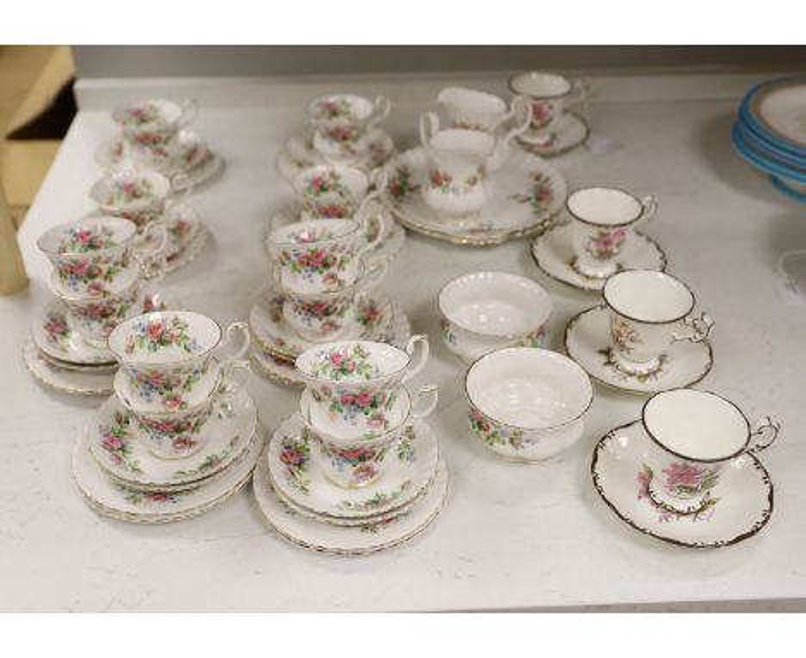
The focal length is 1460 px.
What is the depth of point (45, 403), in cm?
128.5
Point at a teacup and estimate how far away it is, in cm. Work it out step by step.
Location: (174, 355)
Endpoints: (121, 364), (248, 345)
Size in pixels = √((248 - 121)² + (364 - 345)²) = 128 px
Real size ≈ 10.7 cm
Distance = focal length · real size / size in pixels = 1460 · 10.7 / 128 = 122.0 cm
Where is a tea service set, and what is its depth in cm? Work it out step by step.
Location: (355, 452)
Endpoints: (326, 552), (384, 343)
Size in pixels = √((384 - 326)² + (552 - 343)²) = 217 px
Real size ≈ 17.2 cm
Distance = focal length · real size / size in pixels = 1460 · 17.2 / 217 = 115.7 cm
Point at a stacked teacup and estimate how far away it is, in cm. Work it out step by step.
Location: (171, 419)
Endpoints: (136, 521), (207, 317)
Size in pixels = √((207 - 136)² + (521 - 317)²) = 216 px
Real size ≈ 17.6 cm
Distance = focal length · real size / size in pixels = 1460 · 17.6 / 216 = 119.0 cm
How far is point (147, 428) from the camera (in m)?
1.183
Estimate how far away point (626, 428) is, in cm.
123.1
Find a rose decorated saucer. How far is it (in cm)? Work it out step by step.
Location: (159, 500)
Endpoints: (81, 493), (247, 483)
Size in pixels = √((247 - 81)² + (493 - 483)²) = 166 px
Real size ≈ 13.3 cm
Distance = focal length · real size / size in pixels = 1460 · 13.3 / 166 = 117.0 cm
